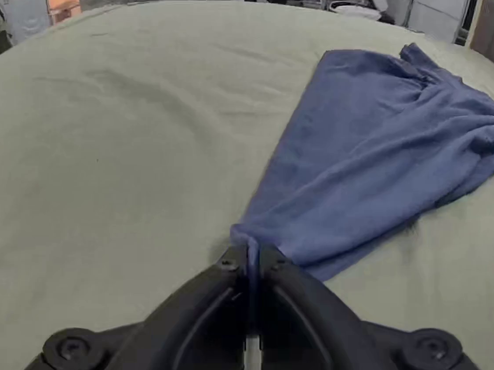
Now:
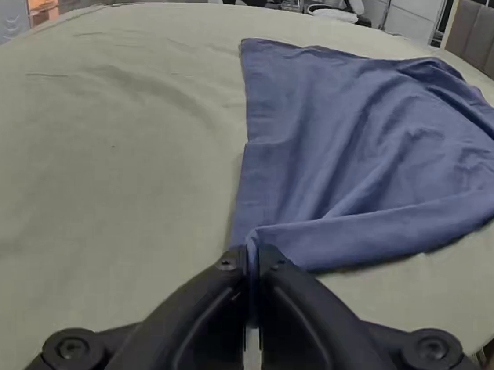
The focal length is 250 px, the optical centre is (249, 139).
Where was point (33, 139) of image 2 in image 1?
[28, 147]
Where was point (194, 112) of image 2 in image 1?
[193, 119]
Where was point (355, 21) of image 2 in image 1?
[378, 18]
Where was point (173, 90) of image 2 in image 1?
[175, 94]
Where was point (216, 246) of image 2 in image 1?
hidden
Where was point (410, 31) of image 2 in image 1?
[434, 28]
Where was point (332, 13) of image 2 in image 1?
[354, 10]
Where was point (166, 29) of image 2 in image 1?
[178, 28]
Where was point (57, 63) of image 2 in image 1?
[63, 65]
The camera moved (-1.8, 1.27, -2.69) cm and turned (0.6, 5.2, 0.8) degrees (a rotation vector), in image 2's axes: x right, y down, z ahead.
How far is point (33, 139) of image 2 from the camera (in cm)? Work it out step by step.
Same point in image 1: (28, 147)
Lens distortion: too large to triangulate
Depth by eye ≈ 19.1 cm
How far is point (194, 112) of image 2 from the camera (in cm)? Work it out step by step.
Same point in image 1: (193, 119)
Lens distortion: small
Without the rotation = (193, 119) rotated by (-0.6, -5.2, -0.8) degrees = (168, 122)
Parallax in x = 168 - 194 = -26 px
Pixels from centre = 168 - 249 = -81 px
Depth = (focal length · move right - pixels from centre · move ahead) / parallax = (250 · (-1.8) - (-81) · (-2.69)) / (-26) = (-450 - 217.89) / (-26) = -667.89 / (-26) = 25.7 cm
